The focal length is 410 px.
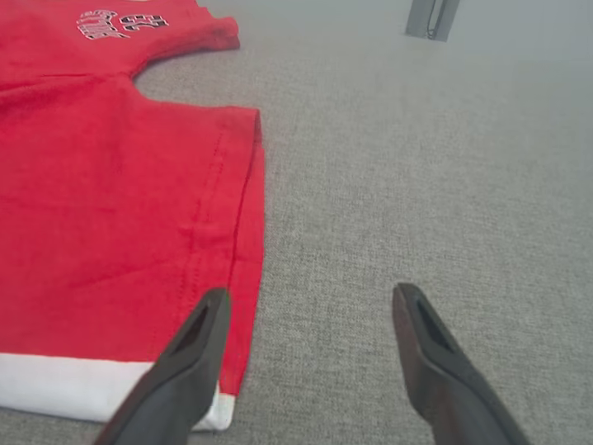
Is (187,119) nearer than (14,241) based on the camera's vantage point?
No

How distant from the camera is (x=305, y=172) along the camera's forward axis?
209 mm

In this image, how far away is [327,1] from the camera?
0.644 meters

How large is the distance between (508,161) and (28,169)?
249mm

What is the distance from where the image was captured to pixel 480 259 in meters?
0.181

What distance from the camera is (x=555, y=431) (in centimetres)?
13.2

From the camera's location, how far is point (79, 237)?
0.162m

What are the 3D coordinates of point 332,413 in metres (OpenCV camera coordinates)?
(0.012, 0.064, 0.132)

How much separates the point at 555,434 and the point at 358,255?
0.097m

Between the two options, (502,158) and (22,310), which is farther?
(502,158)

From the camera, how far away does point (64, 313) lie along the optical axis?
141 mm

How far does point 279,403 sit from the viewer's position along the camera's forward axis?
133mm

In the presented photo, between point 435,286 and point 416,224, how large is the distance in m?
0.036

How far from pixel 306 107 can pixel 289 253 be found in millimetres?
115

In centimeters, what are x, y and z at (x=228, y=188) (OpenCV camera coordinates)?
(-3.0, -1.5, 18.5)

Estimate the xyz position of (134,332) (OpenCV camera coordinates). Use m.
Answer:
(-0.056, 0.038, 0.139)

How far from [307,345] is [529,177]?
166mm

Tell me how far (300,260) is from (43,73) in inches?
7.33

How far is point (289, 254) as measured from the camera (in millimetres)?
172

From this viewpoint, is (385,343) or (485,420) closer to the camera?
(485,420)

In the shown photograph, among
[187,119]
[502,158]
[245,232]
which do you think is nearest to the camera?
[245,232]

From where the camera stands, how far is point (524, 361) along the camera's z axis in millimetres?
149

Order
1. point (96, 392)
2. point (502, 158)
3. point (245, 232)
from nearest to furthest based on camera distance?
point (96, 392)
point (245, 232)
point (502, 158)
